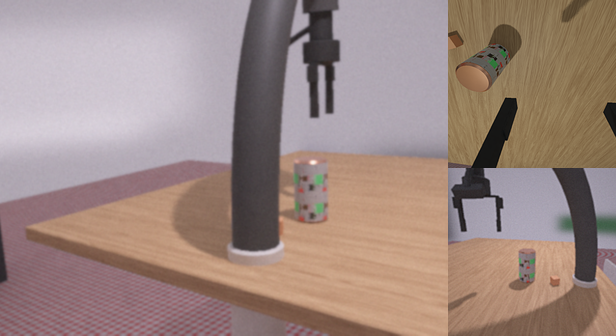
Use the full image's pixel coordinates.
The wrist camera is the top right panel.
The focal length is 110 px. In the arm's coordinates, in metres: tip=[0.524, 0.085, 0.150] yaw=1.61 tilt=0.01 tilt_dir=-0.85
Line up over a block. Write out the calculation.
Block: pixel (452, 42)
Going straight down, the gripper lands at: (555, 51)
Gap right in the picture ≈ -0.250 m
Gap up in the picture ≈ 0.021 m
Picture right, in the arm's axes = (cos(yaw), sin(yaw)) = (cos(1.61), sin(1.61)) = (-0.039, 0.999)
Picture up, in the arm's axes = (-sin(yaw), cos(yaw)) = (-0.999, -0.039)
Move = gap right · picture right + gap up · picture up = -0.250 · (-0.039, 0.999) + 0.021 · (-0.999, -0.039) = (-0.011, -0.251) m
Target = tip + move = (0.524, 0.085) + (-0.011, -0.251) = (0.513, -0.166) m
Distance to move = √((-0.011)² + (-0.251)²) = 0.251 m
Lined up before the move (within 0.02 m)? 0.251 ≥ 0.02, so no
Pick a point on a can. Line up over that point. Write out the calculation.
Can: pixel (483, 68)
Going straight down, the gripper lands at: (555, 51)
Gap right in the picture ≈ -0.132 m
Gap up in the picture ≈ 0.004 m
Picture right, in the arm's axes = (cos(yaw), sin(yaw)) = (cos(1.61), sin(1.61)) = (-0.039, 0.999)
Picture up, in the arm's axes = (-sin(yaw), cos(yaw)) = (-0.999, -0.039)
Move = gap right · picture right + gap up · picture up = -0.132 · (-0.039, 0.999) + 0.004 · (-0.999, -0.039) = (0.001, -0.132) m
Target = tip + move = (0.524, 0.085) + (0.001, -0.132) = (0.525, -0.047) m
Distance to move = √(0.001² + (-0.132)²) = 0.132 m
Lined up before the move (within 0.02 m)? 0.132 ≥ 0.02, so no
